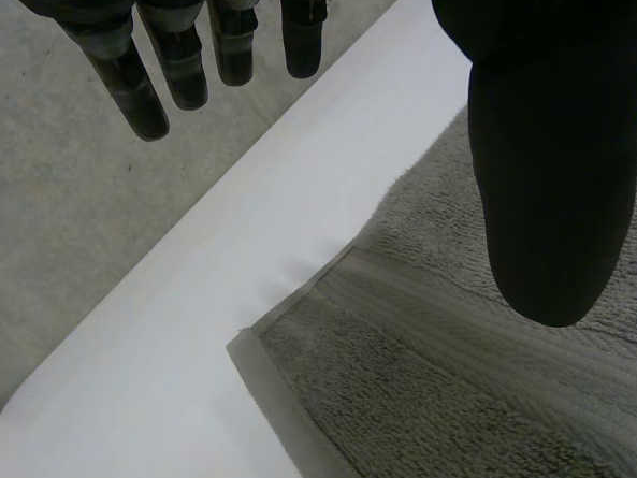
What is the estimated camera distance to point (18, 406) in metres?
0.523

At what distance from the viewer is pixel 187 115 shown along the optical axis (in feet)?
2.004

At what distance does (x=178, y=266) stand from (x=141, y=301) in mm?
63

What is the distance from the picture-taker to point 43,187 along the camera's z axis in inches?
21.26

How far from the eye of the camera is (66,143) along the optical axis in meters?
0.543

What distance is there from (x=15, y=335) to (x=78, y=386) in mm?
162

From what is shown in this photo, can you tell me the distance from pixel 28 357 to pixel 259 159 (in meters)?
0.416

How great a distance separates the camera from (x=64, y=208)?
55.6 centimetres

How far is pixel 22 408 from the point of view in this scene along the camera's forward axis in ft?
1.681

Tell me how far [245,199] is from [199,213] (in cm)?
9.7

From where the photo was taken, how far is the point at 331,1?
2.267ft

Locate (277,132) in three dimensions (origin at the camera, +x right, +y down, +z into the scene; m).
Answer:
(-0.062, -0.161, 0.641)

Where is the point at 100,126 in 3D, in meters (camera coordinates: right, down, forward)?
(-0.291, -0.150, 0.559)

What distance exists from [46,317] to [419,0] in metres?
0.738

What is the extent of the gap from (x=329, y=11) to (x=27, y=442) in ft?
2.378

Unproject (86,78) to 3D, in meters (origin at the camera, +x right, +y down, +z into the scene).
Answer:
(-0.300, -0.207, 0.542)

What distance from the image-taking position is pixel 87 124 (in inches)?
21.72

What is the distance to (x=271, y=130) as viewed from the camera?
66.4 cm
